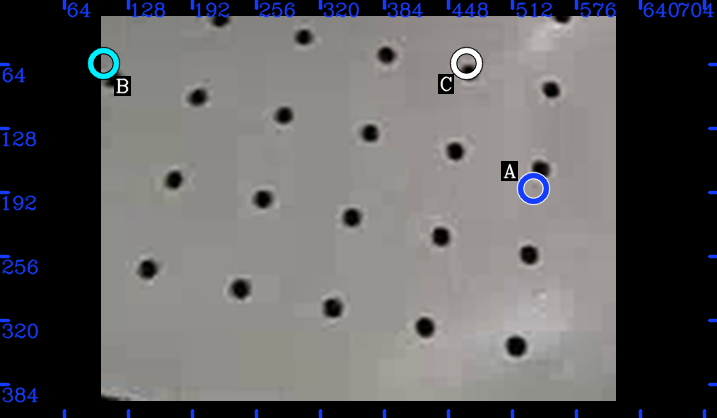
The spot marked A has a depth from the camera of 24.7 cm.
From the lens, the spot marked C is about 25.8 cm away.
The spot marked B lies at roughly 25.0 cm from the camera.
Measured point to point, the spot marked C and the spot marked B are 12.2 cm apart.
